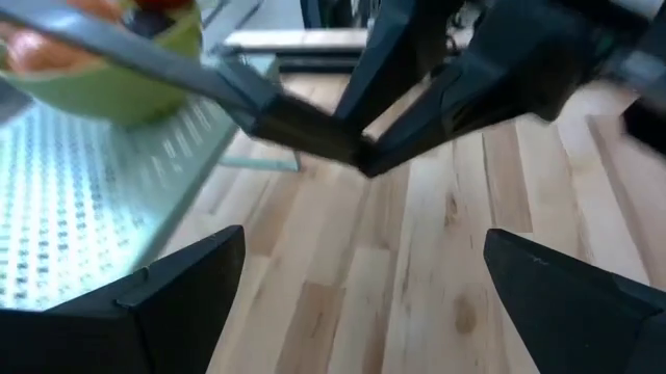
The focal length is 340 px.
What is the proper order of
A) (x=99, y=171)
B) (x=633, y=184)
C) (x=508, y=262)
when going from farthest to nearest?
1. (x=633, y=184)
2. (x=99, y=171)
3. (x=508, y=262)

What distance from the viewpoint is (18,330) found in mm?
39

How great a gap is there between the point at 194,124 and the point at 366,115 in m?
0.192

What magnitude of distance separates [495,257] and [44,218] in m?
0.271

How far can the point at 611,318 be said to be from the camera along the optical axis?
2.52 inches

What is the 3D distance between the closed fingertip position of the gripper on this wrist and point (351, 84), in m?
0.068

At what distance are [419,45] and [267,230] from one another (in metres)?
0.292

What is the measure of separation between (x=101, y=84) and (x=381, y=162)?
0.212m

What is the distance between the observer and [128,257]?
0.191m

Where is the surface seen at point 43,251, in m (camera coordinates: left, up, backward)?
(0.177, -0.037, -0.202)

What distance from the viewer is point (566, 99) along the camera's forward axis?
115 mm

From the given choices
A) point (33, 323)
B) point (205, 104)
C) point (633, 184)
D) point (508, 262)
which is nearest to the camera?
point (33, 323)

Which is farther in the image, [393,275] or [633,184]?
[633,184]

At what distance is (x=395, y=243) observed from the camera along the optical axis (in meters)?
0.357

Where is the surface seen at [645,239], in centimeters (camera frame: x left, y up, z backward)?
(-30.6, -4.9, -32.9)

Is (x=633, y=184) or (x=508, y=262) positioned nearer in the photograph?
(x=508, y=262)

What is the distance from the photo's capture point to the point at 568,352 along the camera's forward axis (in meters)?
0.074

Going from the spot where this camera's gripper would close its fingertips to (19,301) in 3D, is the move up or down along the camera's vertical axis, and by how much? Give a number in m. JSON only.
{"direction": "down", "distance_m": 0.041}

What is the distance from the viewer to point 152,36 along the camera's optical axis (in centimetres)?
26.0

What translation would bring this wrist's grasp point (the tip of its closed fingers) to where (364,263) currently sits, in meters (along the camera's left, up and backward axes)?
(-0.020, -0.056, -0.235)

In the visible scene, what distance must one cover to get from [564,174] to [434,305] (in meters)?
0.239

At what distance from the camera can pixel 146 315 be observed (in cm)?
6.0

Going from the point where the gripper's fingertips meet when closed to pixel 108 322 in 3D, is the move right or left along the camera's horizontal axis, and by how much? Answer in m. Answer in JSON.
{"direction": "left", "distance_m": 0.046}

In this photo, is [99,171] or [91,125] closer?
[99,171]

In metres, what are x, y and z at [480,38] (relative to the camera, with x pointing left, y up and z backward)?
(-0.047, 0.050, -0.110)

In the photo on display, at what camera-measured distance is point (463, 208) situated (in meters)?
0.378
